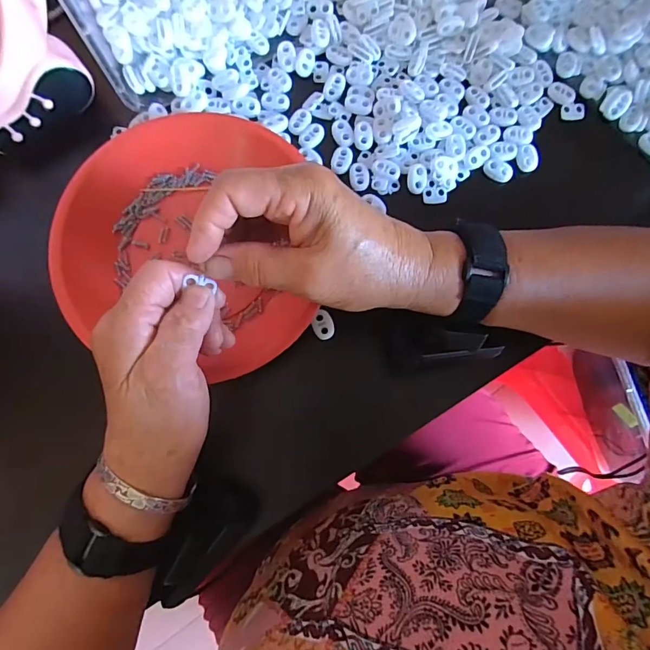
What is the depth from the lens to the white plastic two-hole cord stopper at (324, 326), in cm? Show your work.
Edge pixels: (322, 309), (322, 341)
True span across the view ≈ 2.4 cm
Apparent span = 341 - 309 = 32 px
Focal length ≈ 430 px
Distance = focal length × true span / apparent span = 430 × 2.4 / 32 = 32.2 cm
